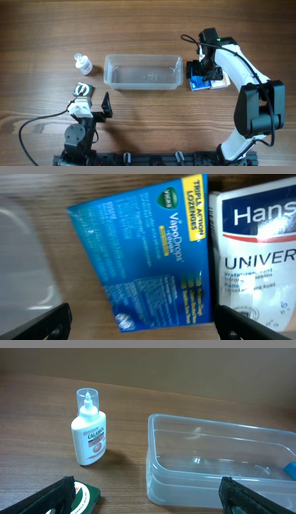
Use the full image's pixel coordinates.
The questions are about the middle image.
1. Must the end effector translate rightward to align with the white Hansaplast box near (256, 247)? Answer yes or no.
yes
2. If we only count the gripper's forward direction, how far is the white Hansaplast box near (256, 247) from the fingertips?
6 millimeters
